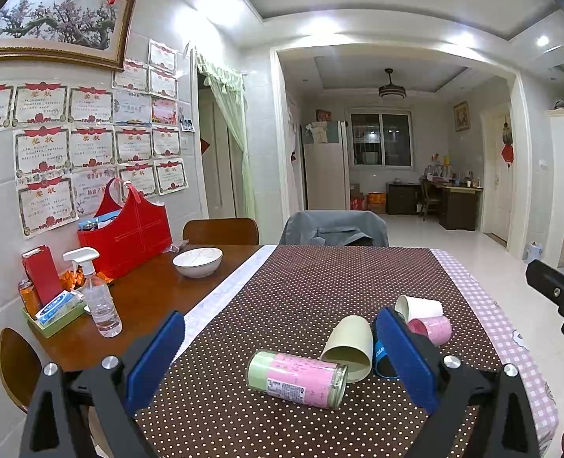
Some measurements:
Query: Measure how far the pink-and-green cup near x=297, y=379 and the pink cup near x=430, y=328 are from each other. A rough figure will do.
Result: ~24 cm
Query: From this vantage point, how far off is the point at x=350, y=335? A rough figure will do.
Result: ~32 cm
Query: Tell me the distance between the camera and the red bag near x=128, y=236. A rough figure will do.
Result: ~80 cm
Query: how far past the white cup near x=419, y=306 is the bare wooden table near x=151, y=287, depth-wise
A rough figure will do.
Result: ~28 cm
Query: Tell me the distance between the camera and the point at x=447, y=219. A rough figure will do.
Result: ~321 cm
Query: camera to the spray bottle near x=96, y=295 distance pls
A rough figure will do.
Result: ~41 cm
